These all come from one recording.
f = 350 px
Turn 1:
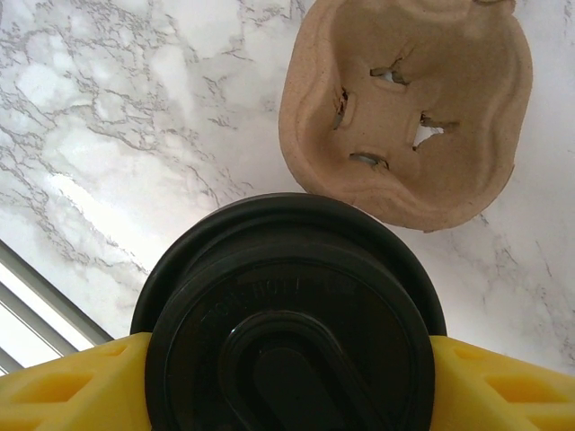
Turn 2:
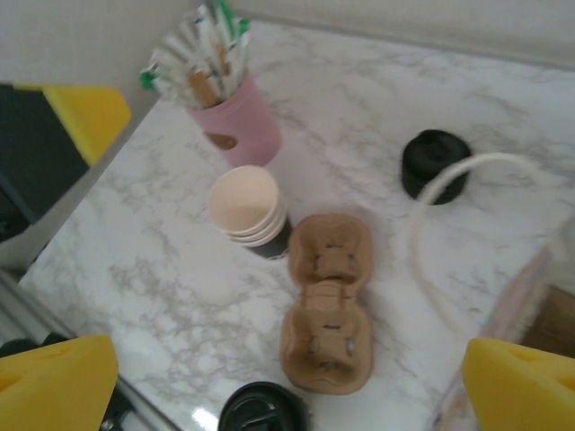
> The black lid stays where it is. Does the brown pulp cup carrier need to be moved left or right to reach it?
right
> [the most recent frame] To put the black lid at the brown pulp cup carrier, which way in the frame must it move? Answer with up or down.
down
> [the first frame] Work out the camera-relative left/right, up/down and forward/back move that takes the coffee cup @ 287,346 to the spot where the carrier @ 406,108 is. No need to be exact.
6 centimeters to the right, 9 centimeters up and 11 centimeters forward
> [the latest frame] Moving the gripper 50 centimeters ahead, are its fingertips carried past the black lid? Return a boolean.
true
